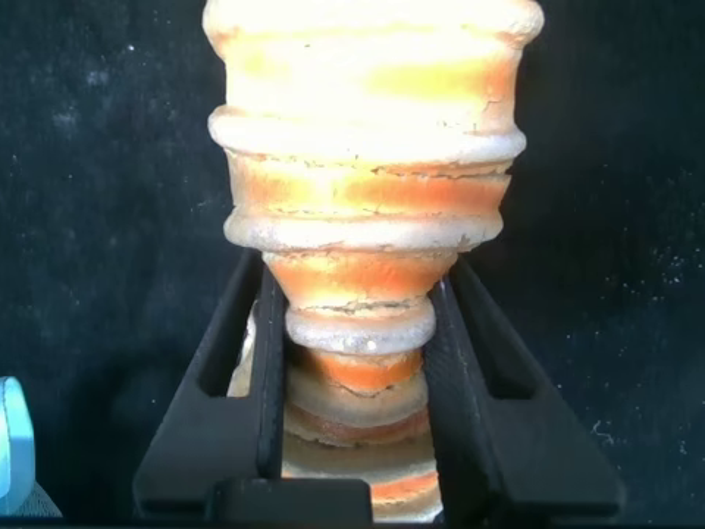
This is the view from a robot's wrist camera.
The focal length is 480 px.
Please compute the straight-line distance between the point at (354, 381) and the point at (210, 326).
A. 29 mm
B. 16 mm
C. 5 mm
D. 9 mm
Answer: A
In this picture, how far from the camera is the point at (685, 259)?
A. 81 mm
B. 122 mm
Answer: B
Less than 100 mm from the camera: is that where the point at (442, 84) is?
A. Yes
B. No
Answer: A
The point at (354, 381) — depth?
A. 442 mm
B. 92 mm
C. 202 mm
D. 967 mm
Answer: B
